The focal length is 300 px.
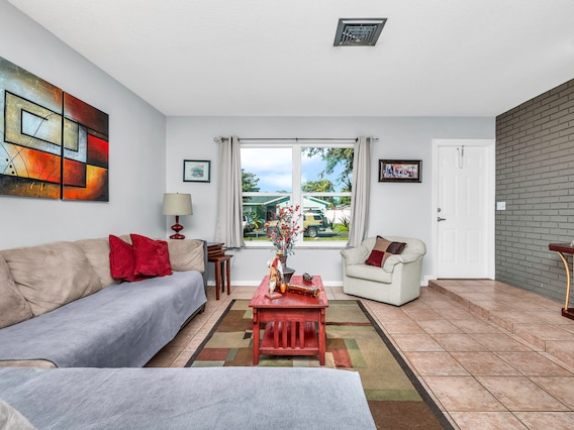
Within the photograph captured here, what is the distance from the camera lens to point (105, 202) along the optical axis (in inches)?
130

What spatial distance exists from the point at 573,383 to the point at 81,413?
281 centimetres

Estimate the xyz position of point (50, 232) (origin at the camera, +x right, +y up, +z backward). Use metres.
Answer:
(-1.96, -0.15, -2.59)

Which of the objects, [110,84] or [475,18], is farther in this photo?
[110,84]

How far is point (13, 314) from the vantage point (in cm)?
180

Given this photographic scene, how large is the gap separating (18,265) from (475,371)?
317 cm

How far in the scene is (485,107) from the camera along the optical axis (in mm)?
4116

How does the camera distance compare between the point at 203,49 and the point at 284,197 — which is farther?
the point at 284,197

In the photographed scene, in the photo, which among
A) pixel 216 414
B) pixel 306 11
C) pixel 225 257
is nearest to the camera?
pixel 216 414

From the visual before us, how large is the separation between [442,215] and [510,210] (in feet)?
2.89

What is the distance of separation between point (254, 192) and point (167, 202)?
1.29 meters

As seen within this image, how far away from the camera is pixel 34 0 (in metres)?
2.21

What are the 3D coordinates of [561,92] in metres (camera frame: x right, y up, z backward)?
(3.15, 1.41, -3.36)

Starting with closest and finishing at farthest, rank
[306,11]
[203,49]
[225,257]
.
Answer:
1. [306,11]
2. [203,49]
3. [225,257]

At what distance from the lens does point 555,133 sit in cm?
345

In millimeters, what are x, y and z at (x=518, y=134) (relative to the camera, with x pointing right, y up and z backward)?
(3178, 1099, -4026)

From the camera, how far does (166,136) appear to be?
4746 mm

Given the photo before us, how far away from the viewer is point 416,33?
2.47 m

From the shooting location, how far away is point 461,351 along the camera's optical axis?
2439mm

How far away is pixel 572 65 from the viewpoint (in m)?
2.93

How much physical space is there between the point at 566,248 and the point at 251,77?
360 cm

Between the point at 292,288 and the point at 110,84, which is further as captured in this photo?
the point at 110,84

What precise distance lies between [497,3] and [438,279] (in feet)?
11.9
